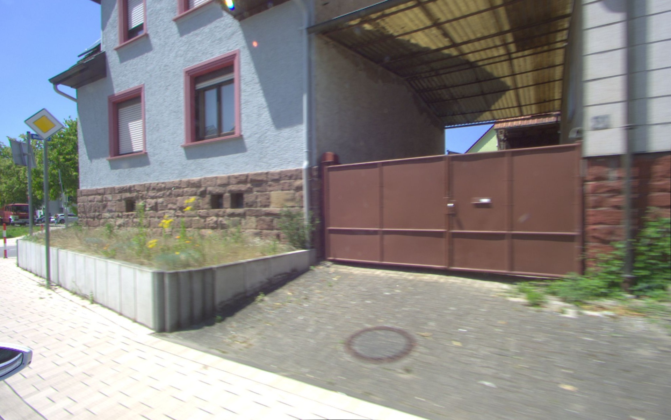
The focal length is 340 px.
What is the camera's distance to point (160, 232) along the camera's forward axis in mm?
8619

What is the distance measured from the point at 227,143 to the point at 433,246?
481 cm

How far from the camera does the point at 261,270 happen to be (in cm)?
494

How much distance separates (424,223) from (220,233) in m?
4.44

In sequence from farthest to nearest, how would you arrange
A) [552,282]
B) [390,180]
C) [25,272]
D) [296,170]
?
[25,272]
[296,170]
[390,180]
[552,282]

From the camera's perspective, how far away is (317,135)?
20.3 ft

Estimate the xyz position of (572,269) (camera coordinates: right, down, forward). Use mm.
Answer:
(2898, 626, 4198)

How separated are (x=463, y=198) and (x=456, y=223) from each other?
353mm

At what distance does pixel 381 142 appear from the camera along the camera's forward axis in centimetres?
855

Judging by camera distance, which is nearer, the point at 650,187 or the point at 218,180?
the point at 650,187

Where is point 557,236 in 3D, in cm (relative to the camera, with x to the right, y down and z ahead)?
(276, 24, 428)

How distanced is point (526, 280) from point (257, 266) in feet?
12.3

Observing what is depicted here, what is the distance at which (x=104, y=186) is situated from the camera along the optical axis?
10.1 m

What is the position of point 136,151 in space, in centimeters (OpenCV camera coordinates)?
(-555, -173, 954)

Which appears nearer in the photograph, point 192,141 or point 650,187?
point 650,187

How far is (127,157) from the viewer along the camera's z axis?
9.40 m

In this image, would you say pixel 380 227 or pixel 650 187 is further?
pixel 380 227

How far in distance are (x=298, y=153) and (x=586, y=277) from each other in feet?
15.4

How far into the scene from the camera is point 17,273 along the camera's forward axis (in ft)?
25.7

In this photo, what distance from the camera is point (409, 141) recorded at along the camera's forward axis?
1020cm

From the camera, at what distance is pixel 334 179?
5.98 m

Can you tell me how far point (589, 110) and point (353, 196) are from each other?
10.9 ft

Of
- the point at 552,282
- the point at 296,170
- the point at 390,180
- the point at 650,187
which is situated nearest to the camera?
the point at 650,187
